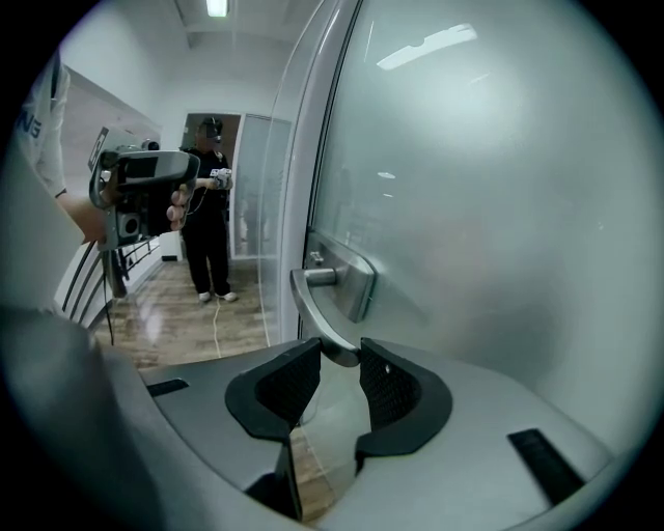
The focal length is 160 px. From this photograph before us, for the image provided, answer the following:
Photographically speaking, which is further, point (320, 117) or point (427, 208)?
point (320, 117)

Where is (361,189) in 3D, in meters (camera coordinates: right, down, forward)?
(0.031, -0.085, 0.169)

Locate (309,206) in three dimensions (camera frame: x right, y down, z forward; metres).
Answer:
(-0.043, -0.098, 0.261)

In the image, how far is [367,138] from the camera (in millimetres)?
149

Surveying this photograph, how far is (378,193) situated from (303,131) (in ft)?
0.63

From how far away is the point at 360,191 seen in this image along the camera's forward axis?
17.0 centimetres

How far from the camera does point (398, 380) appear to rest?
0.06 meters

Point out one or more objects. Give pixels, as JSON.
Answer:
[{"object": "glass door", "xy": [499, 206]}, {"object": "backplate", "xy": [353, 279]}, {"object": "wooden floor", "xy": [206, 322]}, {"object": "lever handle", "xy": [310, 310]}]

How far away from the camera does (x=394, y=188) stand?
0.425 feet

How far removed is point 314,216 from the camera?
0.27 metres

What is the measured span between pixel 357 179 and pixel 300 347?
18.0 cm

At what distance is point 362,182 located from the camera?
0.17 m

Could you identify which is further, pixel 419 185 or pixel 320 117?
pixel 320 117

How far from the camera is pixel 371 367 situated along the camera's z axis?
82 mm

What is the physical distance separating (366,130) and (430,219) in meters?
0.13

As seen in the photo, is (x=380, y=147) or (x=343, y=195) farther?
(x=343, y=195)

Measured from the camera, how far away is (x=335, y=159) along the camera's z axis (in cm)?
20.6

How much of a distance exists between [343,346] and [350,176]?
0.613 feet
